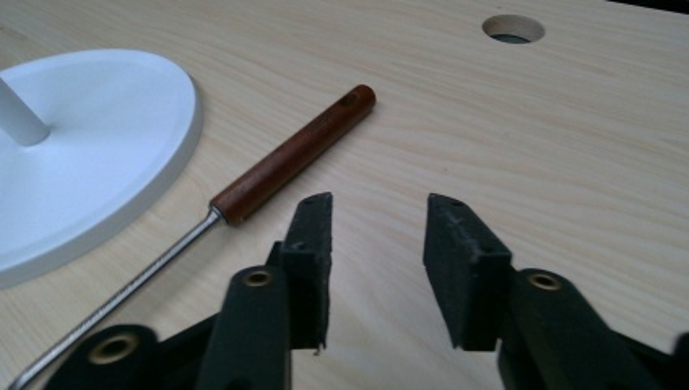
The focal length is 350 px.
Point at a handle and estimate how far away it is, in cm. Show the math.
Position in the image: (252, 189)
Edge pixels: (286, 141), (304, 164)
Size in the image = √((304 − 286)² + (164 − 141)²) = 29 px
True size ≈ 1.6 cm
Distance = focal length × true size ÷ size in the image = 350 × 1.6 ÷ 29 = 19.3 cm
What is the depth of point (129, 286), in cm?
15.8
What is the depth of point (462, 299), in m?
0.076
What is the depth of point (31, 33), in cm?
34.9
